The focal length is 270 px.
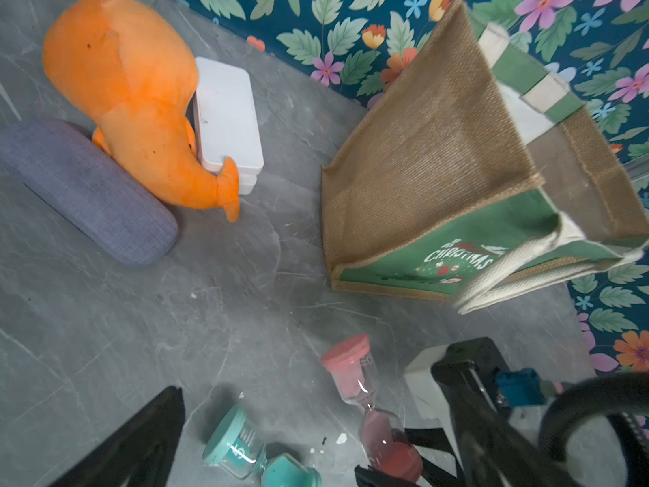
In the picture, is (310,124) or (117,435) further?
(310,124)

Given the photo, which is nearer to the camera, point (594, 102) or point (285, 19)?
point (285, 19)

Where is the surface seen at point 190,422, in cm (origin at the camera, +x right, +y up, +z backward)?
(-11.9, -14.8, -23.9)

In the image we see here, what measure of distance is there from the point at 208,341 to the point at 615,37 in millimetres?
738

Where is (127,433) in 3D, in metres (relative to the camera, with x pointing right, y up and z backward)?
(-0.051, -0.046, -0.070)

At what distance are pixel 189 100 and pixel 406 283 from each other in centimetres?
33.7

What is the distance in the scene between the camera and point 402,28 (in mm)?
446

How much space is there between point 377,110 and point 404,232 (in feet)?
0.465

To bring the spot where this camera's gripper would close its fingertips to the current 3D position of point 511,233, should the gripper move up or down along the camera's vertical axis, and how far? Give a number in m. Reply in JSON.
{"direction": "up", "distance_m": 0.059}

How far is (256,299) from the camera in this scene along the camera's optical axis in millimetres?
304

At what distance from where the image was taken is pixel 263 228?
34.0 centimetres

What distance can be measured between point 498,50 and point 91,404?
0.478 meters

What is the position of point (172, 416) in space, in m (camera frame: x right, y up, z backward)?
(-0.048, -0.051, -0.085)

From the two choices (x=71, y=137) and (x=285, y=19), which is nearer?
(x=71, y=137)

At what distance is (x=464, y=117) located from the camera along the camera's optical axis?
0.205m

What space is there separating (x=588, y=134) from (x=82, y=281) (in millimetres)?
559

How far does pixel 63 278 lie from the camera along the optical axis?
233 mm

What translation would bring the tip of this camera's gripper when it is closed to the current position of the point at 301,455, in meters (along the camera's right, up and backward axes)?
(-0.022, -0.147, -0.174)

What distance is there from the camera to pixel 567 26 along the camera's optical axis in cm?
44.1

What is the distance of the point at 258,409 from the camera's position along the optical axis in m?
0.266

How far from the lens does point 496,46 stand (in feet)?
0.902

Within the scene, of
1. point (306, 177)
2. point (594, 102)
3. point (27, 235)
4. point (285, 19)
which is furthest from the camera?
point (594, 102)

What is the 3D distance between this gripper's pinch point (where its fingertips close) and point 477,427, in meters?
0.049

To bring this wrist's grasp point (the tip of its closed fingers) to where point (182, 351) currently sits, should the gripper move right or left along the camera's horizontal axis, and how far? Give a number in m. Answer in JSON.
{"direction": "left", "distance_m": 0.133}

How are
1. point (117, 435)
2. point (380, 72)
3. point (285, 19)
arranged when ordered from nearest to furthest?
point (117, 435) → point (285, 19) → point (380, 72)

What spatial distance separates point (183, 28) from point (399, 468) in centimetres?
54.8

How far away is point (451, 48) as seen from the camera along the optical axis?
0.226m
